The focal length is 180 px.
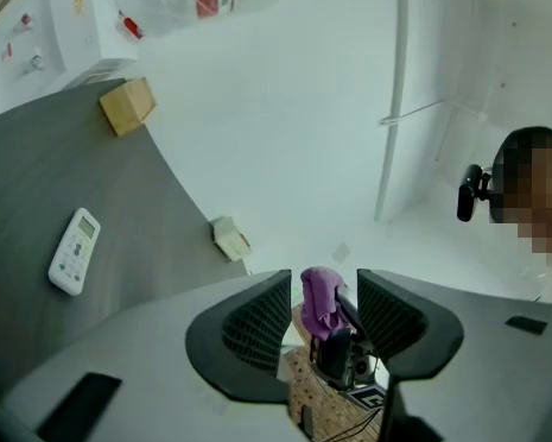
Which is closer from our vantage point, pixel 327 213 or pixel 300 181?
pixel 300 181

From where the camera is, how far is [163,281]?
41.8 cm

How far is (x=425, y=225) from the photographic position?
171.4 cm

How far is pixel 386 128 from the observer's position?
96.7 cm

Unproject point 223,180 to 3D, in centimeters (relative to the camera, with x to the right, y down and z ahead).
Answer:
(-25.5, -19.0, 85.9)

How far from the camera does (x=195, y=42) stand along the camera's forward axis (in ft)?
1.41

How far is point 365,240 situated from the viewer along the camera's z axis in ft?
6.18

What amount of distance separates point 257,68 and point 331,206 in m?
1.02

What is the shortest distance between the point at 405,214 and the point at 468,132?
3.998 ft

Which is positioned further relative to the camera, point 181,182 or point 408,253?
point 408,253

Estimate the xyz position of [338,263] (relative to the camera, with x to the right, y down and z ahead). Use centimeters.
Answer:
(65.2, 46.9, 184.5)

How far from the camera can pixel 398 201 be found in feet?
5.25

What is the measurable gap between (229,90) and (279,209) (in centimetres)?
71.0

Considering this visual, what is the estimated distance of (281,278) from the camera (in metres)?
0.11

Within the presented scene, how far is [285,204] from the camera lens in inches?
43.60

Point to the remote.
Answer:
(74,251)

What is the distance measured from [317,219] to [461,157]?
5.687ft

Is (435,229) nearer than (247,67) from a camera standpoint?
No
